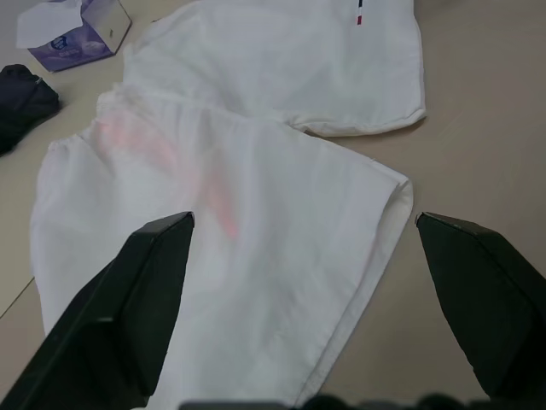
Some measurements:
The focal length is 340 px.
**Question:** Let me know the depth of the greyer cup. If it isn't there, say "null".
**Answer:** null

**Question:** In terms of distance to the camera, which is greater: the spot at [304, 381] or the spot at [89, 222]?
**Answer:** That would be the spot at [89, 222].

**Question:** Point to a tissue box. If it isn't there, say "null".
**Answer:** [81, 35]

**Question:** Checking: how far is the spot at [70, 279] from my camera right now?
**Answer:** Roughly 0.259 meters.

